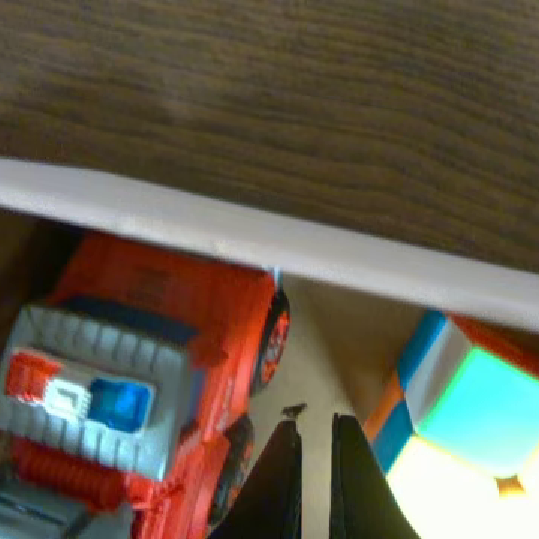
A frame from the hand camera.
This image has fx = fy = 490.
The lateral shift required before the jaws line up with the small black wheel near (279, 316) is 7 millimeters left.
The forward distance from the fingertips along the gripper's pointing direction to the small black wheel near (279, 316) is 51 millimeters.
